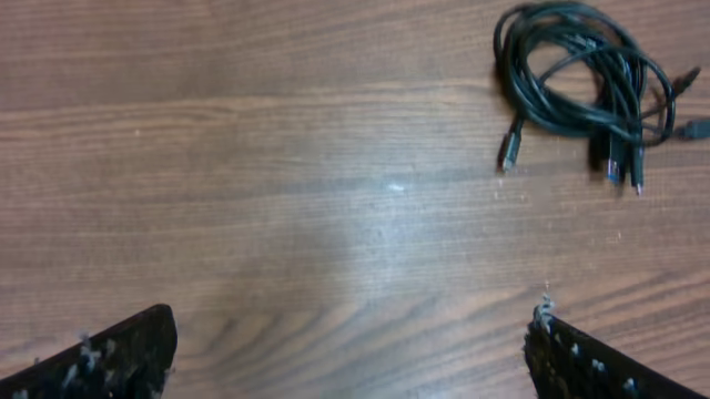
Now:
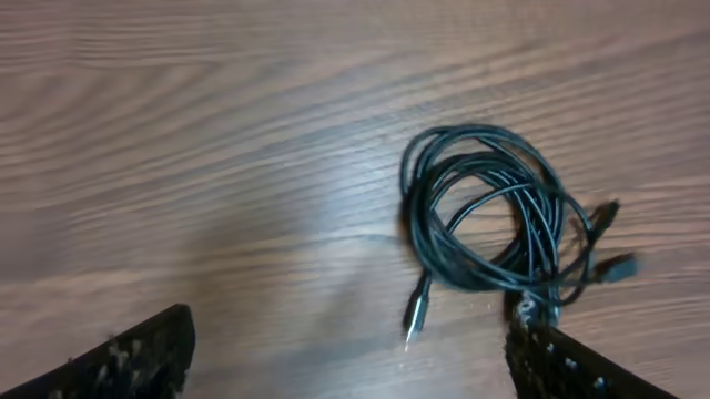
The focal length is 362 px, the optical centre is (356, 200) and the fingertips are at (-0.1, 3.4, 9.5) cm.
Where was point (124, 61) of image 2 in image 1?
out of view
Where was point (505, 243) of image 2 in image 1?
[588, 101]
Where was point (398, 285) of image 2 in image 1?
[493, 128]
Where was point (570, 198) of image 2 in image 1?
[651, 61]
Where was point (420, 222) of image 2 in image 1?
[517, 69]
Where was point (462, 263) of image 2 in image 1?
[555, 103]
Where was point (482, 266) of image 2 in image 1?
[573, 105]
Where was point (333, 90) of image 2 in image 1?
out of view
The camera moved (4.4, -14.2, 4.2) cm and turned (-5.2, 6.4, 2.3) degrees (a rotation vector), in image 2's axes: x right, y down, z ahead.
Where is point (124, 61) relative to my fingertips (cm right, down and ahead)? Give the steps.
In image 1: out of view, so can't triangulate
Depth ≈ 22.6 cm
Right of the camera ≈ -14.7 cm
Down from the camera ≈ -8.8 cm
From the fingertips = (right, down, depth) - fingertips = (-14.7, -8.8, 22.6) - (-0.1, 3.4, 9.5) = (-14.6, -12.2, 13.1) cm
Would the fingertips close on that exact spot? no
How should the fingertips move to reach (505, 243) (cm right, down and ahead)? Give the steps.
In image 1: (588, 101)
Lens distortion: small
Corrected for the turn = (588, 101) rotated by (5.2, -6.4, -2.3) degrees = (536, 64)
Parallax in y = 64 - 243 = -179 px
Pixels from centre = 64 - 200 = -136 px
Depth = (focal length · move down - pixels from centre · move ahead) / parallax = (362 · (-14.2) - (-136) · 4.2) / (-179) = (-5140.4 - (-571.2)) / (-179) = -4569.2 / (-179) = 25.5 cm
Right of the camera = (x - centre x) · depth / focal length = (505 - 356) · 25.5 / 362 = 10.5 cm
Down from the camera = (y - centre y) · depth / focal length = (243 - 200) · 25.5 / 362 = 3.0 cm
From the fingertips = (right, down, depth) - fingertips = (10.5, 3.0, 25.5) - (-0.1, 3.4, 9.5) = (10.6, -0.4, 16.0) cm
Would the fingertips close on that exact spot? no
